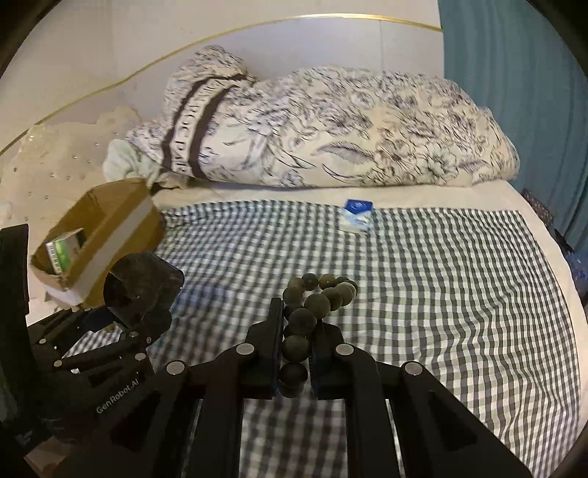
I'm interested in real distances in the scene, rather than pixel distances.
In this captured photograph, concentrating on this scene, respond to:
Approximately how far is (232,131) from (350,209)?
31.5cm

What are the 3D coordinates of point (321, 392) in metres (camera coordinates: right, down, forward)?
(0.009, 0.047, 0.062)

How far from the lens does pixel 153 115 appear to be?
3.889 feet

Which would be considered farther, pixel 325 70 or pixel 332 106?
pixel 325 70

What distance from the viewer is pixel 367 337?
0.253 m

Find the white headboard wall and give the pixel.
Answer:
(257,44)

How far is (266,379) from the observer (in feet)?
0.214

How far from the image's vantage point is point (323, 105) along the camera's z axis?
465 mm

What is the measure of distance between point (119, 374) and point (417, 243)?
0.414 metres

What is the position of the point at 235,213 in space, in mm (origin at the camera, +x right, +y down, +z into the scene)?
(-128, -74, 480)

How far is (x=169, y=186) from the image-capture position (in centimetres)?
63.4

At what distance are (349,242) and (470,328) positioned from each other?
0.800 feet

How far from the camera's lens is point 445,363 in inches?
7.99

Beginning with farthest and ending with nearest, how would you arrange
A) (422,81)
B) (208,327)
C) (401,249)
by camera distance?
1. (422,81)
2. (401,249)
3. (208,327)

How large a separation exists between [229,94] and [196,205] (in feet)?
1.033

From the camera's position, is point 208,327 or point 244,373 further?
point 208,327

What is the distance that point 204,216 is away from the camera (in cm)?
47.2

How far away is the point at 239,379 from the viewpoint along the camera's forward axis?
0.206 ft
